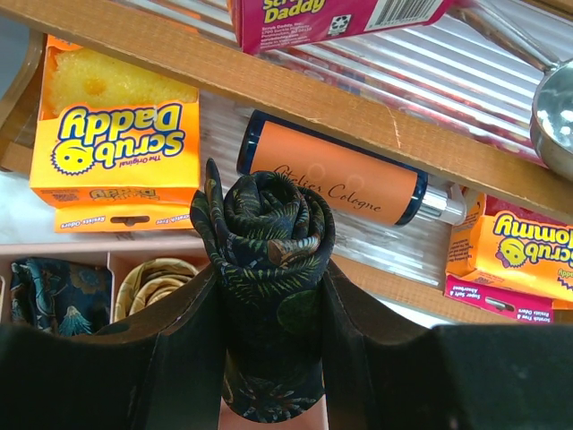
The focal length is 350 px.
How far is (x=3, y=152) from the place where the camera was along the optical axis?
255 millimetres

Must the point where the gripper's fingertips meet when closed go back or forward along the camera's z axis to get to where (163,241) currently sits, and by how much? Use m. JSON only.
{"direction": "forward", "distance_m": 0.056}

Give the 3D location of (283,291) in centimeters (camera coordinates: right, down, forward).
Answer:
(-0.2, 2.2, 10.6)

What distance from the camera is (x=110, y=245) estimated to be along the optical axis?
199 mm

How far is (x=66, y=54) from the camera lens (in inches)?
9.52

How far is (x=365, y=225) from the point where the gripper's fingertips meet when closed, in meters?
0.180

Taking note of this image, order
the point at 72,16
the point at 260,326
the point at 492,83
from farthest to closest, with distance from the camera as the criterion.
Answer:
the point at 492,83
the point at 72,16
the point at 260,326

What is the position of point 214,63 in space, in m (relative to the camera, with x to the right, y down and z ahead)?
(-0.032, -0.068, 0.152)

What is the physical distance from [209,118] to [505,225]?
25.6cm

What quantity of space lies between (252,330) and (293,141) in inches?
6.20

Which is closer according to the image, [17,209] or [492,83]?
[492,83]

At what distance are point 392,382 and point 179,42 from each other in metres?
0.156

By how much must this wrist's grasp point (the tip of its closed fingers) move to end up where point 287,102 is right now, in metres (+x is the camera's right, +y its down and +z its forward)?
(0.006, -0.070, 0.005)

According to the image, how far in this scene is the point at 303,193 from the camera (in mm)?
130

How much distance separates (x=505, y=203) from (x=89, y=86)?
0.318 meters

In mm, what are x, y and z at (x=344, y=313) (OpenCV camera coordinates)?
(13, 23, 84)

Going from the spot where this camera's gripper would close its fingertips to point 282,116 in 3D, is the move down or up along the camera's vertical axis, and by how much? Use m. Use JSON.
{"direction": "up", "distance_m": 0.065}

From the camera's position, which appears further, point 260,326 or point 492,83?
point 492,83

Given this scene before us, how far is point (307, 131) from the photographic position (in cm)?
24.8

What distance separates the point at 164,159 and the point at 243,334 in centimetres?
15.7

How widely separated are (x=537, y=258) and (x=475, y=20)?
18.5 centimetres

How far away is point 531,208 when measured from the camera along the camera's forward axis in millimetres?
170

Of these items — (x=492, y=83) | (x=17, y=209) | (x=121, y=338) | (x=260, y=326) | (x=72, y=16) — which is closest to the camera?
(x=121, y=338)

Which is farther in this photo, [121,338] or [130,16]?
[130,16]

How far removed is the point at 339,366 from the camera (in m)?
0.071

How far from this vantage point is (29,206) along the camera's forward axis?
0.894ft

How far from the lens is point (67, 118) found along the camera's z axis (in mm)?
228
